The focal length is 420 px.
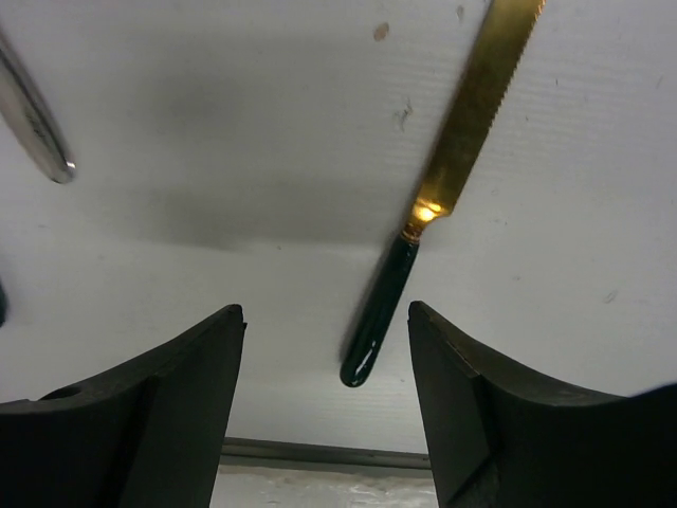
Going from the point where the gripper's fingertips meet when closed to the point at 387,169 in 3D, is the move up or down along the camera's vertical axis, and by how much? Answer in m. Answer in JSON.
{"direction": "up", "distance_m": 0.052}

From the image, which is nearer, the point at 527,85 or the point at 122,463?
the point at 122,463

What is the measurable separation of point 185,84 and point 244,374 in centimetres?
13.7

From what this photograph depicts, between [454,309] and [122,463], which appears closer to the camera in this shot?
[122,463]

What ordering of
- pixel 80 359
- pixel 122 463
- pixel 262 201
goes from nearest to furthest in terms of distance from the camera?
pixel 122 463 < pixel 262 201 < pixel 80 359

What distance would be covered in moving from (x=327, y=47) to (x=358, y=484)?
24.0 cm

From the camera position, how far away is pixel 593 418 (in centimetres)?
4.3

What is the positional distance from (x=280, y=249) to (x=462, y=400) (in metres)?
0.108

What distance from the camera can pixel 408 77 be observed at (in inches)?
5.47

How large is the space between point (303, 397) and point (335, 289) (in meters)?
0.071

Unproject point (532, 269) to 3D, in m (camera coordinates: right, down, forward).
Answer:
(0.081, 0.005, 0.175)

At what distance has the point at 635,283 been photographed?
0.583ft

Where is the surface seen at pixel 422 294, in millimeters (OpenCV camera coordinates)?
(36, 16, 184)

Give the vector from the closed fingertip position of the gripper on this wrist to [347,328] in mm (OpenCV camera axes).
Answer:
(8, 14, 45)

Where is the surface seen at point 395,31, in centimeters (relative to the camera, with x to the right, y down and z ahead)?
(1.7, -7.2, 13.2)

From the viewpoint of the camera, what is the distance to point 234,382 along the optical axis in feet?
0.440

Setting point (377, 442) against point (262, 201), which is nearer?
point (262, 201)

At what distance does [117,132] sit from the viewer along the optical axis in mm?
151

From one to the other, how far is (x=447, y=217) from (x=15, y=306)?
0.656 ft

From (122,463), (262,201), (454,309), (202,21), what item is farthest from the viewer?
(454,309)

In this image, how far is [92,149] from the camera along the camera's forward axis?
0.154 metres

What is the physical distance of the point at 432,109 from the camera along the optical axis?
0.472 feet

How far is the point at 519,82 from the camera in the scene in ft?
0.455

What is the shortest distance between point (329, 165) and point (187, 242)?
6.8 cm

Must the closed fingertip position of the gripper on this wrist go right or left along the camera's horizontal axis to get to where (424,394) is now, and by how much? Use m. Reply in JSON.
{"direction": "right", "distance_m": 0.030}

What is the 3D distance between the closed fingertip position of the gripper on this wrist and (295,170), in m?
0.053

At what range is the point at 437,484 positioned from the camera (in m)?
0.108
